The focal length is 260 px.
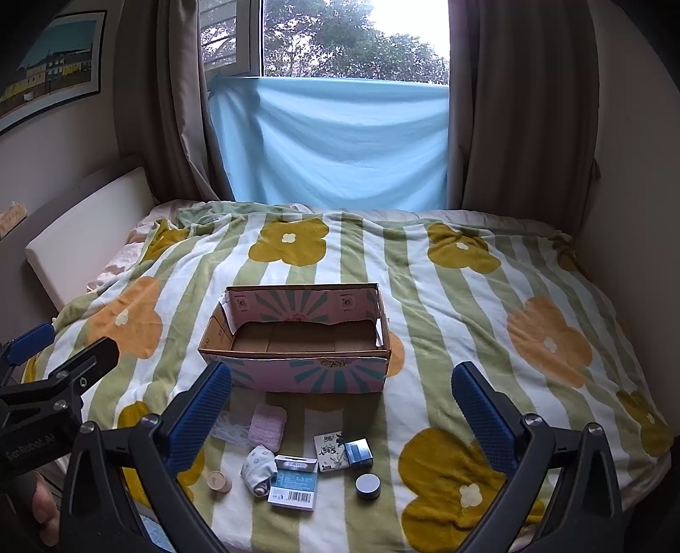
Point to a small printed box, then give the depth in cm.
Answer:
(330, 445), 34.9 cm

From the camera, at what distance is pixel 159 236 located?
792 millimetres

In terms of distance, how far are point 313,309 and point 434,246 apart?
459 mm

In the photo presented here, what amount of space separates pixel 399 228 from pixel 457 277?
0.857ft

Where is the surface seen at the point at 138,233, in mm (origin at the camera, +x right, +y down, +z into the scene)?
(-806, -208, 808)

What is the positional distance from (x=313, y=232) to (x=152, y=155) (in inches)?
39.80

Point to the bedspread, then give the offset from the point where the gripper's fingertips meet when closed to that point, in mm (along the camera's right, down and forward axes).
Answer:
(489, 306), offset (364, 16, 435)

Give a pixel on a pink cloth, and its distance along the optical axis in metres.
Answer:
(268, 426), 0.361 metres

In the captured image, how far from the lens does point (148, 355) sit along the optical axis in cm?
46.0

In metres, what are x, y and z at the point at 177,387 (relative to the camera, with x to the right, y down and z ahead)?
(-0.320, 0.202, 0.417)

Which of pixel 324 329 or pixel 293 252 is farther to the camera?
pixel 293 252

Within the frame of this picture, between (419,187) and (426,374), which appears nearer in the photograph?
(426,374)

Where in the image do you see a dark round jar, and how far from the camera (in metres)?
(368, 485), 0.277 metres

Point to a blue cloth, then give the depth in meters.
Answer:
(336,145), 1.093 meters

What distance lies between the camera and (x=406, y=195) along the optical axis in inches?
45.54

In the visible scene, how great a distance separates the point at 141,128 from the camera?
87.3 centimetres

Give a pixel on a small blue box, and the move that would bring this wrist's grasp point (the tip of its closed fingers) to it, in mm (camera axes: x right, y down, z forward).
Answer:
(357,453), offset (25, 202, 187)

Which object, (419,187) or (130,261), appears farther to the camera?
(419,187)

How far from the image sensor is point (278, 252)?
766mm

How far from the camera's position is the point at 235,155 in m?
1.16

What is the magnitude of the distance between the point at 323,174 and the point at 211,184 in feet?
1.83

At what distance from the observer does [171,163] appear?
100.4 centimetres

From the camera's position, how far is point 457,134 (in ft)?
2.96
